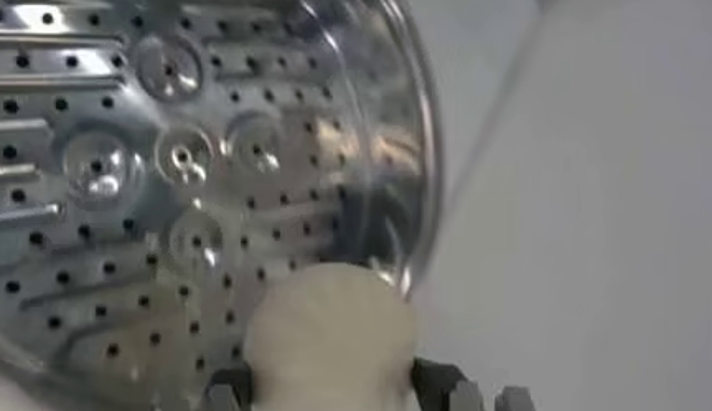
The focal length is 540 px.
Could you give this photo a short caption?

Gripper holding a bun over a steamer

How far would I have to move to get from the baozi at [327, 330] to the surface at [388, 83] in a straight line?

0.210 m

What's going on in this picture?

A pale, rounded, bun-like item is held between dark gripper fingers at the edge of a shiny, round, perforated metal steamer on a pale surface.

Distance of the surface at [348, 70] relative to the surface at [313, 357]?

0.234 m

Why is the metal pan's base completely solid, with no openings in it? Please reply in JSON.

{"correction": "The base is not solid; it is dotted with many small holes."}

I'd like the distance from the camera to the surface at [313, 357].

0.226 m

